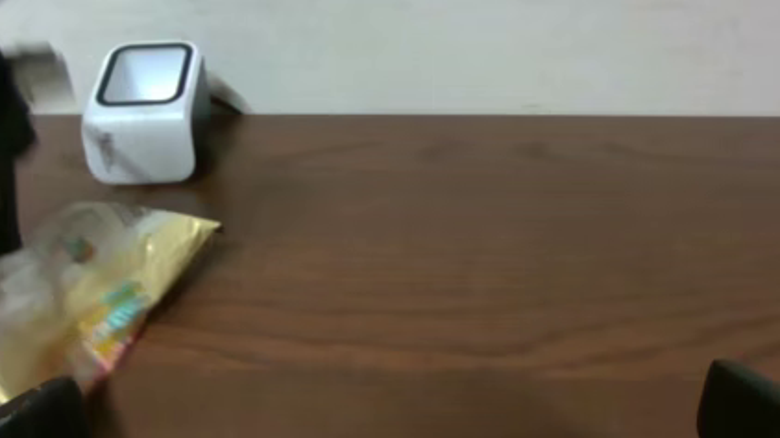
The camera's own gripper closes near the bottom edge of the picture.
Along the direction of approach, how far does the packet lie ahead of the tips, in centimetres? Leave out the unit.
Answer: 16.7
how much do we shift the wrist sideways to center the fingers on the packet
Give it in centimetres. Leave out the unit. Positive means right.
Answer: -16.6
